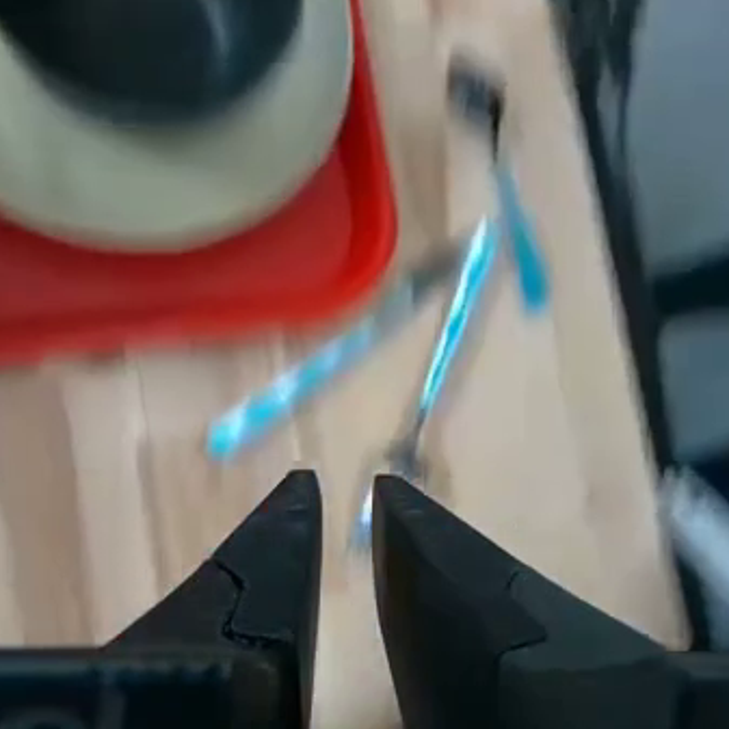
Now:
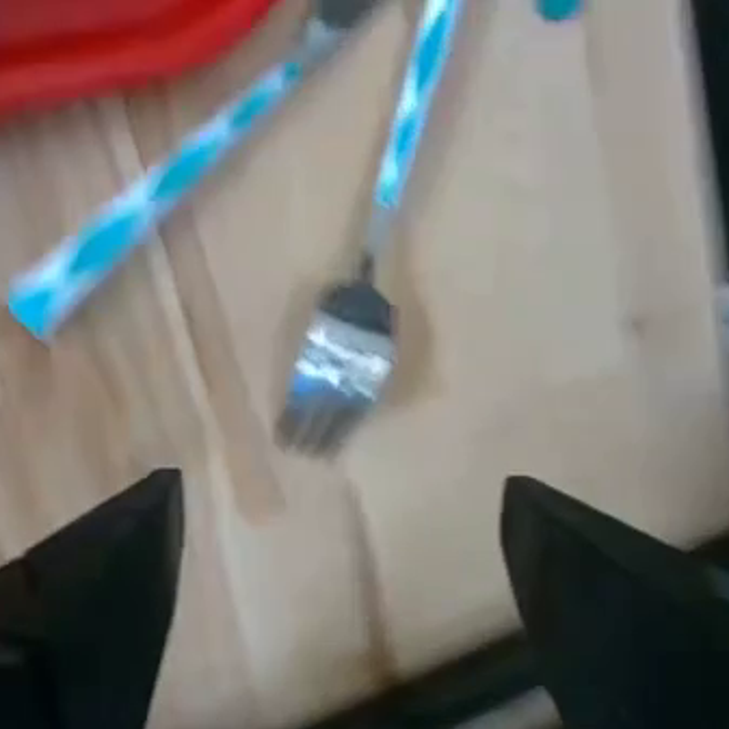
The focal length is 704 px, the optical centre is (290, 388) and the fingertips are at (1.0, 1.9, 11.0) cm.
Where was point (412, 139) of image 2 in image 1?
[443, 371]
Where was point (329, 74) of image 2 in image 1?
[397, 332]
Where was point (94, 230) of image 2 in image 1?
[259, 404]
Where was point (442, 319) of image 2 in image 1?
[459, 479]
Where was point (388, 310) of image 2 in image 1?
[423, 466]
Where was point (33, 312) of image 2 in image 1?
[219, 447]
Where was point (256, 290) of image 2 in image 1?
[343, 454]
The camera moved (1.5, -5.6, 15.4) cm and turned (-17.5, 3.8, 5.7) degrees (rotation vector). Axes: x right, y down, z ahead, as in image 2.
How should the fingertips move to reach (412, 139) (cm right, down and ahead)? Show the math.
In image 1: (443, 371)
Lens distortion: small, but the parallax is too slight for a reliable depth
Estimated depth ≈ 26.2 cm
Right of the camera = (x − centre x) × depth ÷ focal length = (412 − 290) × 26.2 ÷ 704 = 4.5 cm
Down from the camera = (y − centre y) × depth ÷ focal length = (139 − 388) × 26.2 ÷ 704 = -9.3 cm
Offset = (right, down, depth) − fingertips = (4.5, -9.3, 26.2) − (1.0, 1.9, 11.0) = (3.5, -11.2, 15.2) cm
Between the fingers? no
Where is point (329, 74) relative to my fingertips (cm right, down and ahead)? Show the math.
In image 1: (397, 332)
Lens distortion: small, but the parallax is too slight for a reliable depth
Estimated depth ≈ 25.1 cm
Right of the camera = (x − centre x) × depth ÷ focal length = (329 − 290) × 25.1 ÷ 704 = 1.4 cm
Down from the camera = (y − centre y) × depth ÷ focal length = (74 − 388) × 25.1 ÷ 704 = -11.2 cm
Offset = (right, down, depth) − fingertips = (1.4, -11.2, 25.1) − (1.0, 1.9, 11.0) = (0.4, -13.1, 14.1) cm
Between the fingers? no
